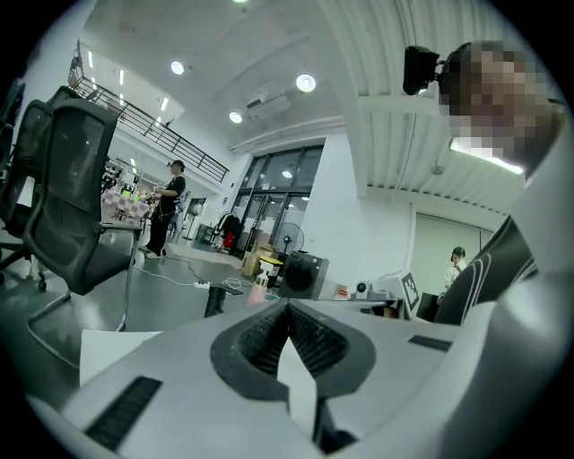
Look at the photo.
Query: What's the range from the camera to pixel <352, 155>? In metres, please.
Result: ~1.78 metres
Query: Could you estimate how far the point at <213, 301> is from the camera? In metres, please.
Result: ~0.29 metres
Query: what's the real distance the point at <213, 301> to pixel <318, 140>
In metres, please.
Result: ~5.01 metres
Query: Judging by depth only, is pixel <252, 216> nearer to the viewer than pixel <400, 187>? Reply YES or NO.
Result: NO
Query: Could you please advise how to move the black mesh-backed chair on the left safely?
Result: Hold its frame firmly with both hands.
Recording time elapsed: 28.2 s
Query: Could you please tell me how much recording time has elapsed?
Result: The elapsed recording time is 28.2 seconds.
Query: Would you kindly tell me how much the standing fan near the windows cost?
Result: I'm sorry, but the photo can't show what the fan cost.
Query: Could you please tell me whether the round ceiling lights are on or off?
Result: The round ceiling lights are on.
